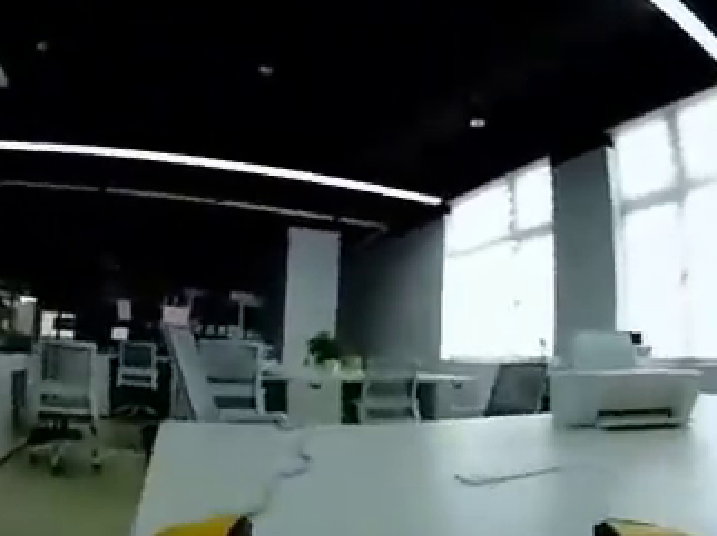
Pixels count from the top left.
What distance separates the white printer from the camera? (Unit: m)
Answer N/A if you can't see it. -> 1.07 m
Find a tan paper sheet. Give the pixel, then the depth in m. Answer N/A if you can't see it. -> N/A
